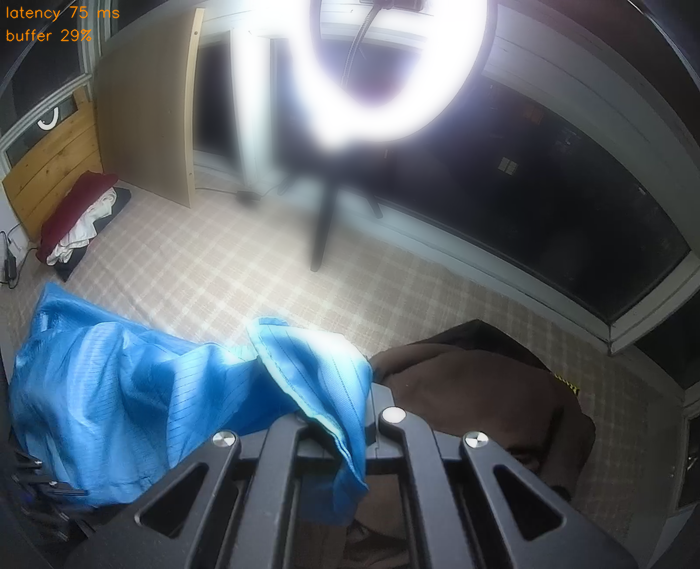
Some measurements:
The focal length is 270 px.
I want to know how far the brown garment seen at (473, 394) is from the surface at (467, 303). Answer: A string stretched from the brown garment seen at (473, 394) to the surface at (467, 303) would measure 221 millimetres.
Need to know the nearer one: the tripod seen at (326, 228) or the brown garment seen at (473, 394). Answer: Comparing the tripod seen at (326, 228) and the brown garment seen at (473, 394), the smaller distance from the camera belongs to the brown garment.
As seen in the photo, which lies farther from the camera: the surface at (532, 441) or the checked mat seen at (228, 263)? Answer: Of the surface at (532, 441) and the checked mat seen at (228, 263), the one sitting further away is the checked mat seen at (228, 263).
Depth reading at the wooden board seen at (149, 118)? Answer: The wooden board seen at (149, 118) sits 367 millimetres from the camera.
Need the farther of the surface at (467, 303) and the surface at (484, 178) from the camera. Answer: As for the surface at (467, 303) and the surface at (484, 178), the farther away is the surface at (467, 303).
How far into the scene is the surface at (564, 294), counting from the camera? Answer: The depth of the surface at (564, 294) is 441 millimetres.
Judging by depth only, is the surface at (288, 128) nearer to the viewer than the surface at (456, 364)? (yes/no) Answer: No
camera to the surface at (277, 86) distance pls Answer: Seen from the camera, the surface at (277, 86) lies at a depth of 384 millimetres.
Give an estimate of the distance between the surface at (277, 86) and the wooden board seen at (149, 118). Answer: The distance of the surface at (277, 86) from the wooden board seen at (149, 118) is about 297 millimetres.
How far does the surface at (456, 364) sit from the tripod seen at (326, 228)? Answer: Measured in 3D, the distance from the tripod seen at (326, 228) to the surface at (456, 364) is 260 millimetres.
